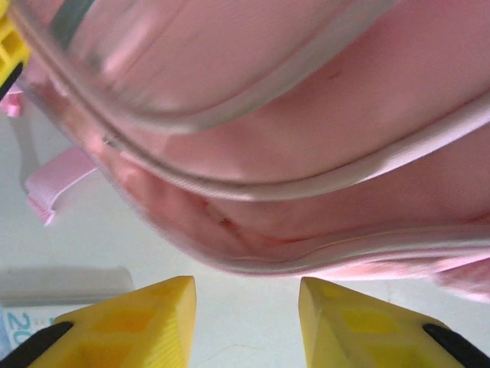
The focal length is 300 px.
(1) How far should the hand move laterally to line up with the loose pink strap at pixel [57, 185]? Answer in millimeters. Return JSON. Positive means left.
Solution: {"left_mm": 140}
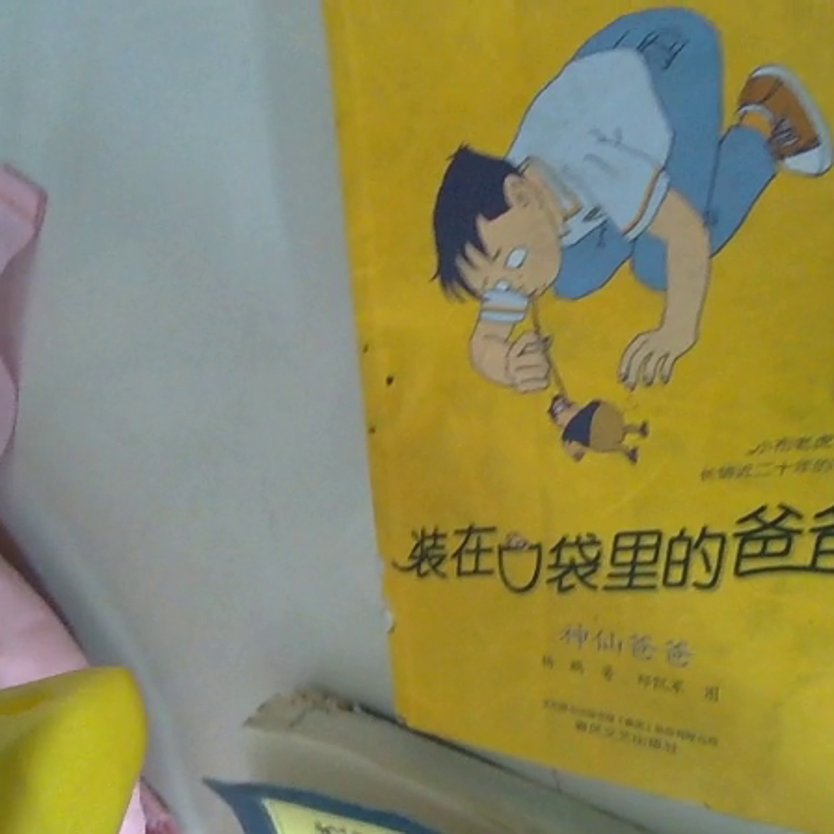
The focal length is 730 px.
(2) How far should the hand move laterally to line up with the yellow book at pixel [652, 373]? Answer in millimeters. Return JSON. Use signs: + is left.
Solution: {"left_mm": -32}
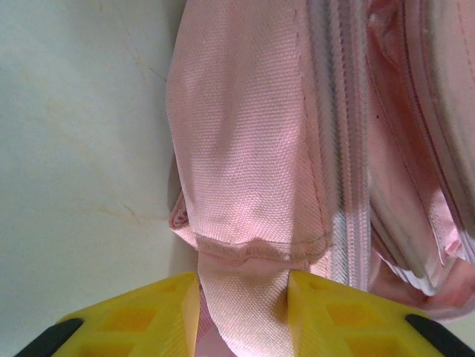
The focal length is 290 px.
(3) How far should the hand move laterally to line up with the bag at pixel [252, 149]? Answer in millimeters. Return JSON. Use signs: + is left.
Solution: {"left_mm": -2}
